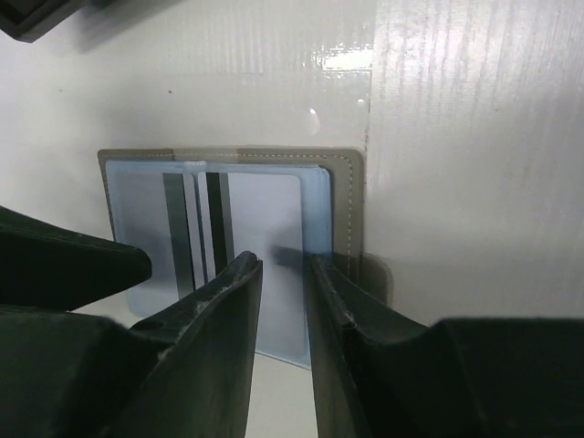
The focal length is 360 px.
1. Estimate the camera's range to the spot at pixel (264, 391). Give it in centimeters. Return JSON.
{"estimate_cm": 19.9}
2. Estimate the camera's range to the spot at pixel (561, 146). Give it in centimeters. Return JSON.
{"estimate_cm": 10.3}
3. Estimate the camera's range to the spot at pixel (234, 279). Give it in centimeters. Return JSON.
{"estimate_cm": 10.6}
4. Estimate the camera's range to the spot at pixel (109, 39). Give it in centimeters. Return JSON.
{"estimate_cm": 20.0}
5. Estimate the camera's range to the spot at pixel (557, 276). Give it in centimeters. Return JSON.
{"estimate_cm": 11.2}
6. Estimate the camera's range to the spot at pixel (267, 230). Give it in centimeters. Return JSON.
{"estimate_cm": 16.1}
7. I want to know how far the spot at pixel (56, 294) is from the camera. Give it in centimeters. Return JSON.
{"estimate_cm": 16.6}
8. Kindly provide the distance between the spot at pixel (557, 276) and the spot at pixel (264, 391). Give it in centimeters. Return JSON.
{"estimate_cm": 15.4}
